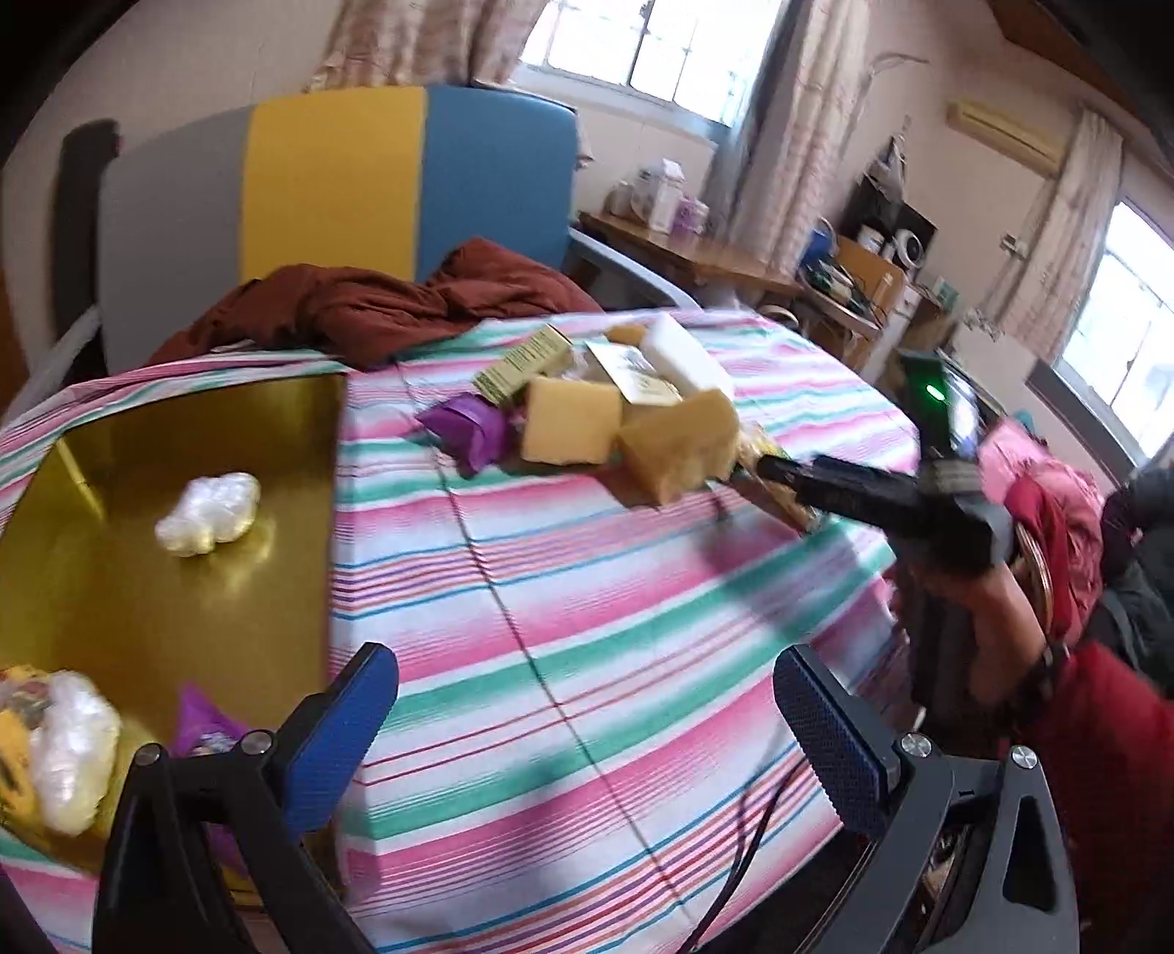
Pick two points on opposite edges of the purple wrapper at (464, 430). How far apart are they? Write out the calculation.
Real size ≈ 4.4 cm
Edge pixels: (445, 450), (491, 404)
Size in the image = sqrt((491 - 445)^2 + (450 - 404)^2) = 65 px
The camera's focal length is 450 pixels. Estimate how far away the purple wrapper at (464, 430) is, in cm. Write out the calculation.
Distance from the camera = focal length * real size / size in the image = 450 * 4.4 / 65 = 30.5 cm
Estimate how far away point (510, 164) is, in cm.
77.0
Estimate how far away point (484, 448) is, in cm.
28.4
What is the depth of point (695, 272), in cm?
92.8
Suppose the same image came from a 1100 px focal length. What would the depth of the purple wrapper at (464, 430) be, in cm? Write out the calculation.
Distance from the camera = focal length * real size / size in the image = 1100 * 4.4 / 65 = 74.5 cm
